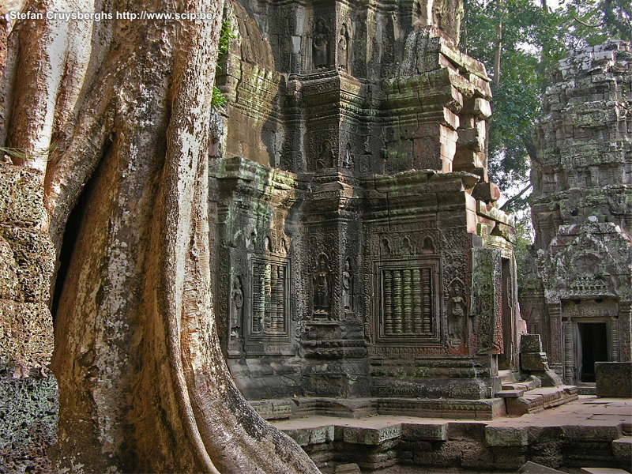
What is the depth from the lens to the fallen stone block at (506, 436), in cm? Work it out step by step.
Opposite edges: (485, 436), (528, 436)
Physical span across the line of sight ≈ 38.8 cm
Apparent span = 528 − 485 = 43 px
Focal length ≈ 730 px
Depth = focal length × physical span / apparent span = 730 × 38.8 / 43 = 658.7 cm
